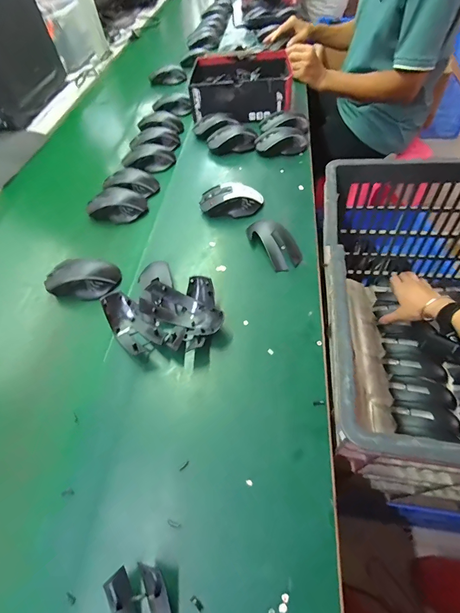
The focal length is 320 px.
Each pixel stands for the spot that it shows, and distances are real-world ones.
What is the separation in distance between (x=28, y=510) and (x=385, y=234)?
2.694 feet

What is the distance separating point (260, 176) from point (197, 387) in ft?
1.527

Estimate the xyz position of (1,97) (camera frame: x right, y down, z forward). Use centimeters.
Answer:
(-58.6, -53.6, 82.0)

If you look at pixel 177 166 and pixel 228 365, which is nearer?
pixel 228 365

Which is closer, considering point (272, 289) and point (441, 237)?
point (272, 289)

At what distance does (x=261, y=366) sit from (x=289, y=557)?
0.200 metres

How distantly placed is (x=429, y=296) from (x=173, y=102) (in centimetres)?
79.4

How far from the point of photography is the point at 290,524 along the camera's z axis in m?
0.320

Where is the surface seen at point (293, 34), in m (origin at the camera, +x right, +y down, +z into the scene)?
(0.212, -0.904, 1.065)

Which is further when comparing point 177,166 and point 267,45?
point 267,45

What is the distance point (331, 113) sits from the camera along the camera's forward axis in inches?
45.95

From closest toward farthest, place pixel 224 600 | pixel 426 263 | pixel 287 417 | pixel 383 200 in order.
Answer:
pixel 224 600, pixel 287 417, pixel 383 200, pixel 426 263

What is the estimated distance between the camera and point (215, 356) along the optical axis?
44.0 cm

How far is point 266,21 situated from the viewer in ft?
4.184

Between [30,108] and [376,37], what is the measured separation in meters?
0.989

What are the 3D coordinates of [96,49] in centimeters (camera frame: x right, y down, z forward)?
(-49.0, -94.6, 117.8)

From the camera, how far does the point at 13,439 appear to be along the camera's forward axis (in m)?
0.588

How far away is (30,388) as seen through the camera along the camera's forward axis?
0.669 m

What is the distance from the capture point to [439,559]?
81.7 cm

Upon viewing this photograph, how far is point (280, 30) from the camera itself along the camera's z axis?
1042 millimetres

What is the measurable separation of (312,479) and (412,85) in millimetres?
1045

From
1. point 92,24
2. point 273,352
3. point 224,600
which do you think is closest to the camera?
point 224,600

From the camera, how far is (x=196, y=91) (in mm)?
765
